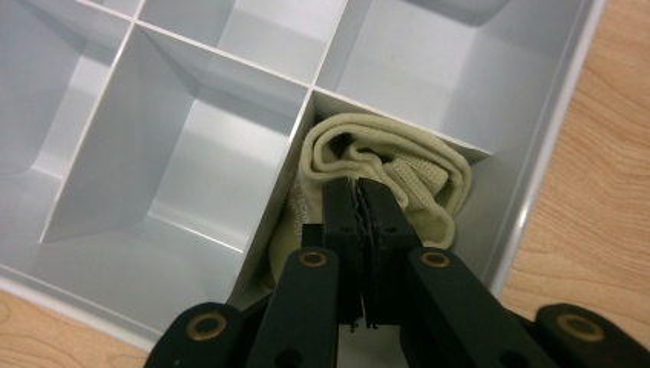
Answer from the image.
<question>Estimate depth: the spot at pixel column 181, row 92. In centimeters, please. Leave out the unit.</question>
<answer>14.9</answer>
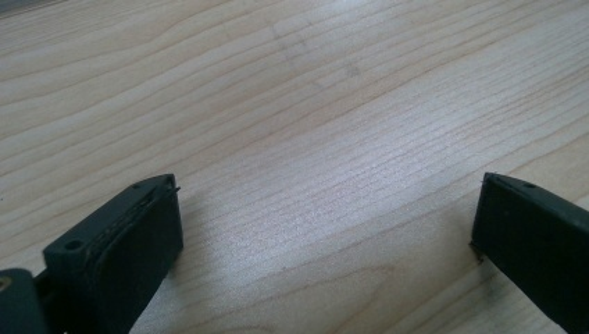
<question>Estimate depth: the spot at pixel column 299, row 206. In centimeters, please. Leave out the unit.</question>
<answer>10.1</answer>
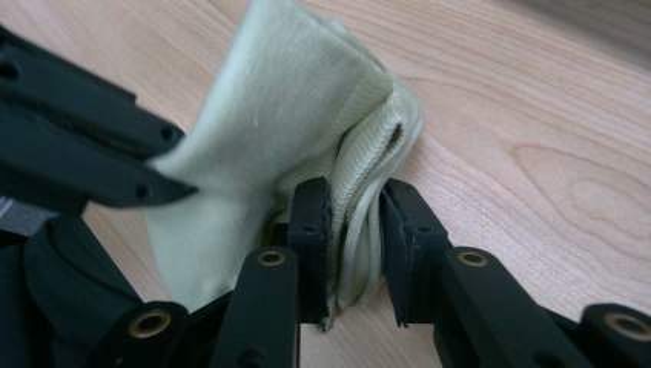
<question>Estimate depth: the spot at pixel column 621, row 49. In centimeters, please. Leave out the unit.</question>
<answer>11.1</answer>
